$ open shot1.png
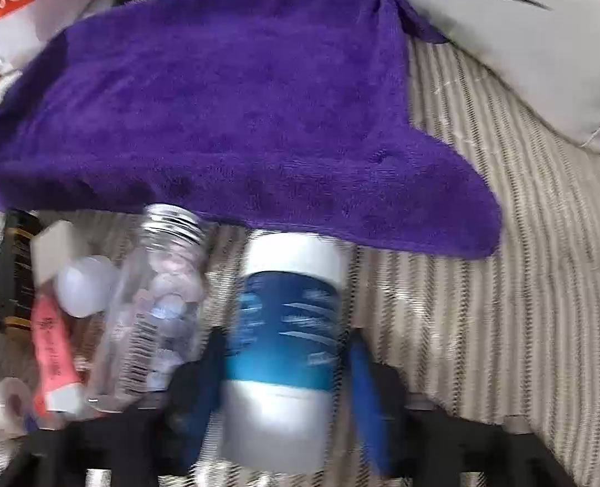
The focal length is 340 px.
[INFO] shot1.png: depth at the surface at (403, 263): 5.4 inches.
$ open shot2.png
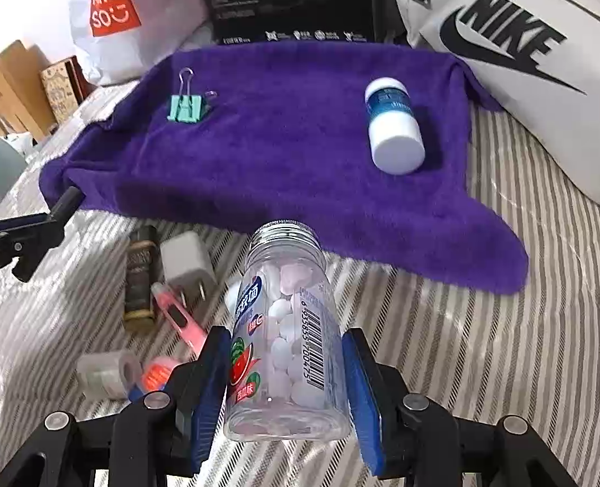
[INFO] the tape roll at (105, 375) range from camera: 6.1 inches.
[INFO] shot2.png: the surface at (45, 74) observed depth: 24.5 inches.
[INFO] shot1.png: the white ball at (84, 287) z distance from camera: 4.6 inches.
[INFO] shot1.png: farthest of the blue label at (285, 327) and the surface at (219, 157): The surface at (219, 157).
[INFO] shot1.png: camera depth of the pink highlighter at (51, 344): 4.3 inches.
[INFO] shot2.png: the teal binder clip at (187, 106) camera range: 11.8 inches.
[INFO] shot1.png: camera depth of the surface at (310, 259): 4.3 inches.
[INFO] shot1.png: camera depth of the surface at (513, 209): 5.7 inches.
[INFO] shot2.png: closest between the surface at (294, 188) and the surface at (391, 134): The surface at (391, 134).
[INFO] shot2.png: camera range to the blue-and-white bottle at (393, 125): 8.1 inches.
